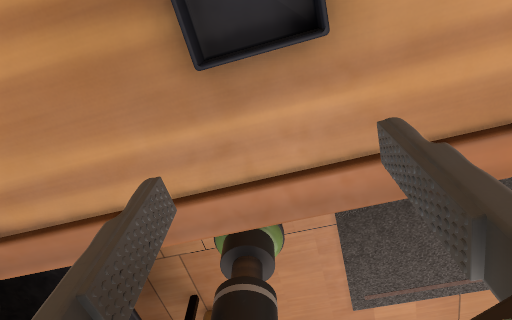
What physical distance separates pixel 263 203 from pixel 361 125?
0.090 meters

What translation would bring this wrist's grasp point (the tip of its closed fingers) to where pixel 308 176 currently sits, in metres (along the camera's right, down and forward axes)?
(0.032, 0.007, 0.073)

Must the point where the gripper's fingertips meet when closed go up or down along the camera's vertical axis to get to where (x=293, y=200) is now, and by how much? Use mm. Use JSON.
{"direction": "down", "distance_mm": 26}

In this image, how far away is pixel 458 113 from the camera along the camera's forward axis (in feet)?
0.669

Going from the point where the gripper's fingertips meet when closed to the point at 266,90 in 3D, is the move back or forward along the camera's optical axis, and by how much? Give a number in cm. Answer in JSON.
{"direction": "forward", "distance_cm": 5.3}

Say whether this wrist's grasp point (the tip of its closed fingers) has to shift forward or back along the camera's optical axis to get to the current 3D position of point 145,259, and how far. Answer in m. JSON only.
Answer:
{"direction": "back", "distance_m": 0.027}

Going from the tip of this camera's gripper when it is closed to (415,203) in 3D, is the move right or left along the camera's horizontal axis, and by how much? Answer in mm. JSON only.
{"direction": "right", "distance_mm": 51}

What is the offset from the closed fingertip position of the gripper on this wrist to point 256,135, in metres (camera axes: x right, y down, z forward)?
(-0.006, -0.022, 0.068)

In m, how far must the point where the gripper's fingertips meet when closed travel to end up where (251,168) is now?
0.081

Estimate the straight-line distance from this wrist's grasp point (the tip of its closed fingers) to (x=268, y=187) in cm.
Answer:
7.8

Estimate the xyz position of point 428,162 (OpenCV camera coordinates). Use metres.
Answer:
(0.055, 0.001, 0.096)

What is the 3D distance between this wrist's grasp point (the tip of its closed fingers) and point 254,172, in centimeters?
8.2

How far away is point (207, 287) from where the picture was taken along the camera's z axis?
1578 mm

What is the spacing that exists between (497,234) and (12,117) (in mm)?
271

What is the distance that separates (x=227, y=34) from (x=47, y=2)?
4.24 inches

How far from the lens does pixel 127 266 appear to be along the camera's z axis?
10.9 cm

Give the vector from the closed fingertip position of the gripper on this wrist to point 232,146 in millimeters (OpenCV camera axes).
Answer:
(-23, -15, 72)

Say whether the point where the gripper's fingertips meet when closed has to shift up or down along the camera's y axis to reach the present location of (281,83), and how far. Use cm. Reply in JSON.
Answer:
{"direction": "up", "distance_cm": 5.5}

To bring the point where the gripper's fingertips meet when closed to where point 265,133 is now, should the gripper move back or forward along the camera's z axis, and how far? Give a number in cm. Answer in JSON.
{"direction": "forward", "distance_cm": 6.7}

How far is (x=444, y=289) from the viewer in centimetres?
153.4
